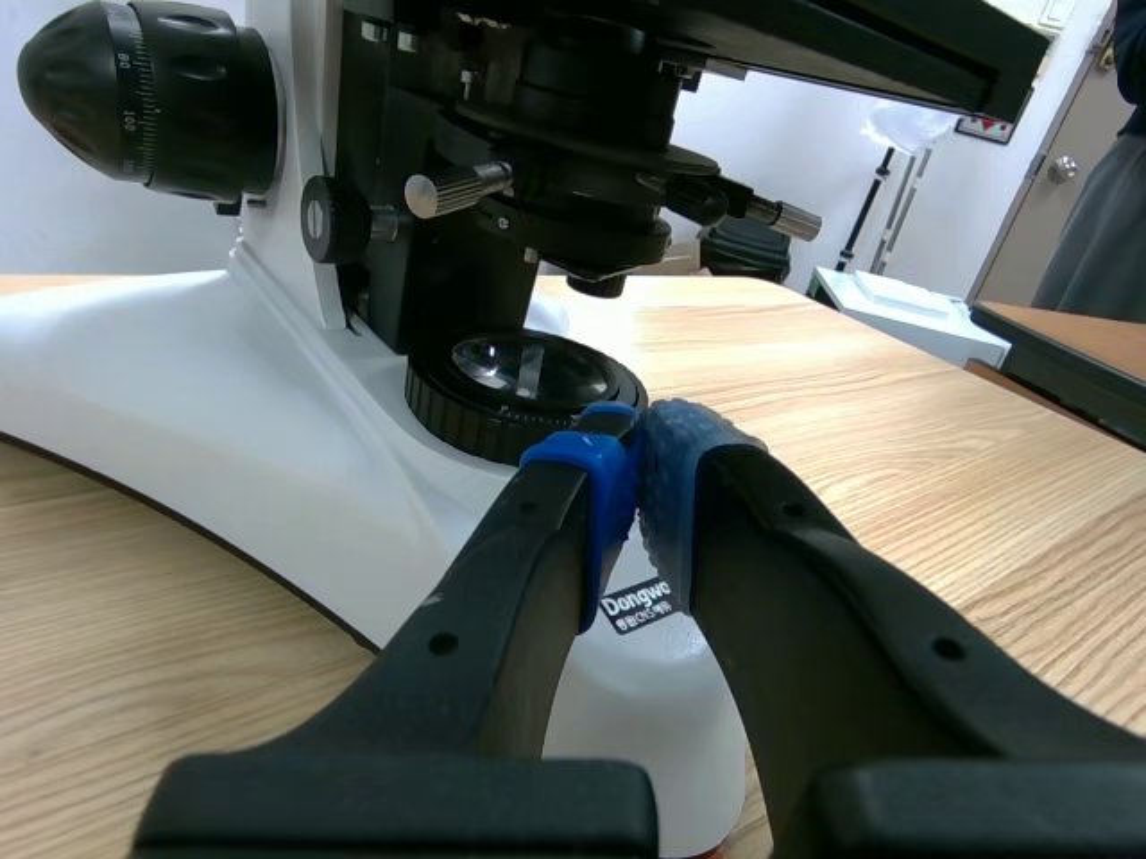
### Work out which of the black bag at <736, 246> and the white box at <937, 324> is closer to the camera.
the white box

